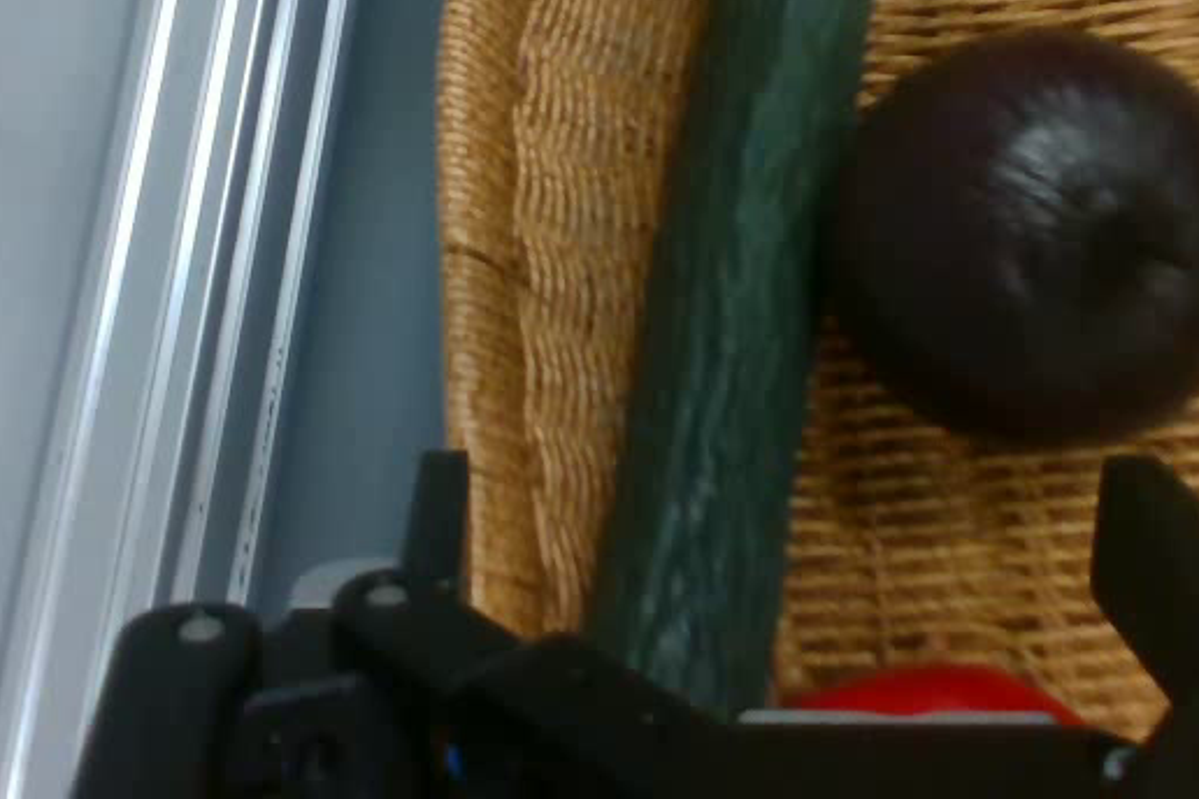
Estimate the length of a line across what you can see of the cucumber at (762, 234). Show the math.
Physical size: about 3.3 cm
Edges: (663, 219), (817, 243)
Size in the image = sqrt((817 - 663)^2 + (243 - 219)^2) = 156 px
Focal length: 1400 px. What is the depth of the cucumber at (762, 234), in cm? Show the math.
Depth = focal length * physical size / size in the image = 1400 * 3.3 / 156 = 29.6 cm
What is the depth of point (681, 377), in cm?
28.0
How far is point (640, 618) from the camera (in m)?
0.261
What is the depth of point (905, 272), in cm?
26.8
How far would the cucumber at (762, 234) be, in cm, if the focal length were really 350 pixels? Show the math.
Depth = focal length * physical size / size in the image = 350 * 3.3 / 156 = 7.4 cm
